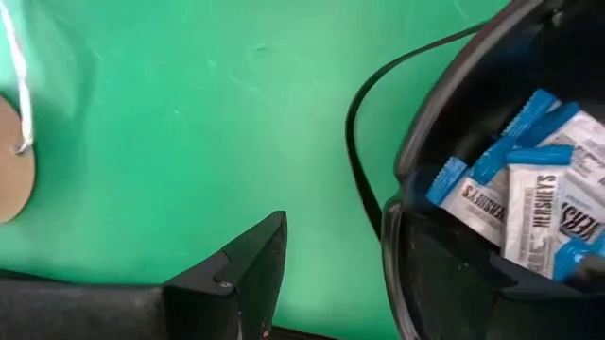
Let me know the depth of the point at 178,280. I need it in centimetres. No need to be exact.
Maybe 6 centimetres.
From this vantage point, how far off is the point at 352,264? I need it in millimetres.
232 millimetres from the camera.
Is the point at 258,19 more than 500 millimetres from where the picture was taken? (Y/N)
N
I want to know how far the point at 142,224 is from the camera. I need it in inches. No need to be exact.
About 10 inches from the camera.
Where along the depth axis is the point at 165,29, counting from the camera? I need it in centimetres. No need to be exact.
I'd estimate 23 centimetres.
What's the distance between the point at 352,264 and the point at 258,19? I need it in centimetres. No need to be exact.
Looks like 19 centimetres.
